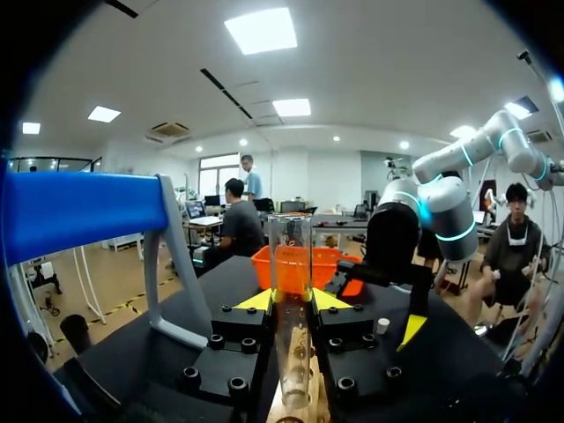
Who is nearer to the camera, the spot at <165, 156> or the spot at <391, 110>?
The spot at <391, 110>
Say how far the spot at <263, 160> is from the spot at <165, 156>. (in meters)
3.01 metres
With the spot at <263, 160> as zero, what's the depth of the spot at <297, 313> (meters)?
-5.31 metres
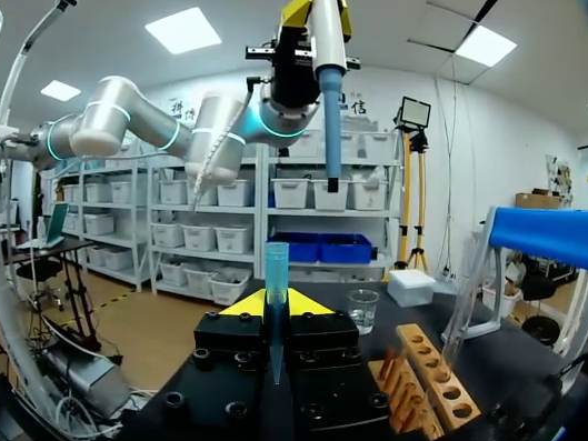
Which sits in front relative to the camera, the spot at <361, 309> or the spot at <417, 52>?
The spot at <361, 309>
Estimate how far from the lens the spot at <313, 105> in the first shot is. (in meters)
2.77 metres
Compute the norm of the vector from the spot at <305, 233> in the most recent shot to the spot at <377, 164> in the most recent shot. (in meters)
1.02 metres
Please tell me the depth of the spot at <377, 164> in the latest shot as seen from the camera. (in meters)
1.78 metres
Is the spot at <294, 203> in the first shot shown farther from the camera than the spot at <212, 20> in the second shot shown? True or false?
True
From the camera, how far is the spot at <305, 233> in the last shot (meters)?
2.40 metres
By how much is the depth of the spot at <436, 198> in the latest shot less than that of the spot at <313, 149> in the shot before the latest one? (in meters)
2.87 metres
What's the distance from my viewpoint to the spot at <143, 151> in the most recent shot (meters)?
2.05 metres
